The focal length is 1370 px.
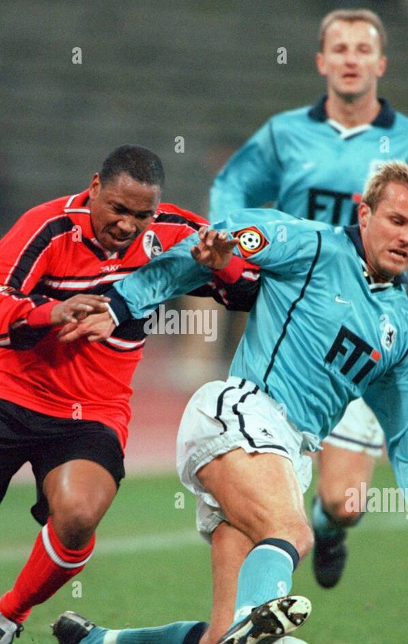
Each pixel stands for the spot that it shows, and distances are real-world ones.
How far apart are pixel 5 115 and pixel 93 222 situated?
15.6m

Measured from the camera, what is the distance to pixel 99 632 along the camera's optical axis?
496cm

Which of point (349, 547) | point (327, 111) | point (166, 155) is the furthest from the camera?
point (166, 155)

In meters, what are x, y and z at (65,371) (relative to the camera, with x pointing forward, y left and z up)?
(5.10, 0.51, -0.19)

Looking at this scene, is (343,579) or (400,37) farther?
(400,37)

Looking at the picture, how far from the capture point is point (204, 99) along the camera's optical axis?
20950 millimetres

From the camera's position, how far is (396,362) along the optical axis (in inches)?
192

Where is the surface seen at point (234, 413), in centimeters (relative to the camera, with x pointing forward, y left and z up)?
(464, -10, -31)

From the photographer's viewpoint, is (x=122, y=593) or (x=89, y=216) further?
(x=122, y=593)

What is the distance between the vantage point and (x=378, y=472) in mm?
11929

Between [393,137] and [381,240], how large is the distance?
84.0 inches

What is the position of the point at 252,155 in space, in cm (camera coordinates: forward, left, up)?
(694, -24, 84)

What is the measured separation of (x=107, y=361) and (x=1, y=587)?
7.46 ft

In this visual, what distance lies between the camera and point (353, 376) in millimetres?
4846

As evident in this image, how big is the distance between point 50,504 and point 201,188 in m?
14.8

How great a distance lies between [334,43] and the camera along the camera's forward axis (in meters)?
6.76

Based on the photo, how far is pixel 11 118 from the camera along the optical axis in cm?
2024

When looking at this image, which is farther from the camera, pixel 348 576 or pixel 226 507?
pixel 348 576

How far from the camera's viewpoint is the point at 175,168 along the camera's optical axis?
65.1 ft

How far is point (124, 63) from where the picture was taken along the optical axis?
21319 mm

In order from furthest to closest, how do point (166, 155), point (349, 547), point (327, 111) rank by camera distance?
point (166, 155) > point (349, 547) > point (327, 111)

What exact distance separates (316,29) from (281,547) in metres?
18.5

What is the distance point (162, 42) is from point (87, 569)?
1490cm
